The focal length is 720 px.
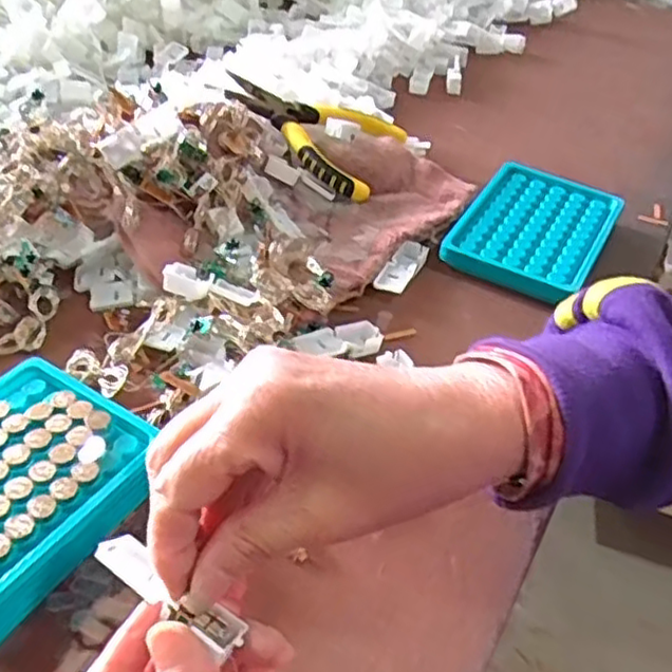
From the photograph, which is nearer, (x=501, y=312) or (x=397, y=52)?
(x=501, y=312)

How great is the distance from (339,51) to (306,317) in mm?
382

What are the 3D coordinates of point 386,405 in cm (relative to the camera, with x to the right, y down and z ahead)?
(1.6, 2.2, 22.8)

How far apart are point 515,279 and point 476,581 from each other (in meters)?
0.218

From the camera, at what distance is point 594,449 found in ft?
0.810

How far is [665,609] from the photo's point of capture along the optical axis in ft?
3.702

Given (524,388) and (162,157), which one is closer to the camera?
(524,388)

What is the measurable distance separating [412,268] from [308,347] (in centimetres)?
10.8

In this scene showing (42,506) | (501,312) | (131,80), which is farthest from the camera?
(131,80)

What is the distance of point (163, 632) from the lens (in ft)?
0.744

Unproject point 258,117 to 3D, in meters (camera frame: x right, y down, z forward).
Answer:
(-0.061, -0.171, 0.563)

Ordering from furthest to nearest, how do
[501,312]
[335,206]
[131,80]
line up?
[131,80], [335,206], [501,312]

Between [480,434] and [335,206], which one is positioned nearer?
[480,434]

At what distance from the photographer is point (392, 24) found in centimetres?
74.3

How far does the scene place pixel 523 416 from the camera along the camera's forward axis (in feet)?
0.768

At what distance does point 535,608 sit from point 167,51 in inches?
37.28

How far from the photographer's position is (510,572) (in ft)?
1.082

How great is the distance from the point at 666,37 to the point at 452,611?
80.6cm

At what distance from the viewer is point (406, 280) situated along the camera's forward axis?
474 mm

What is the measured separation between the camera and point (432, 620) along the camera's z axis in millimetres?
312

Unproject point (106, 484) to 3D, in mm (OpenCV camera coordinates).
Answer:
(-102, 66, 320)

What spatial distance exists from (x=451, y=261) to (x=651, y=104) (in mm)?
399

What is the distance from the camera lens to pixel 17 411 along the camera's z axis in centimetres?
34.4
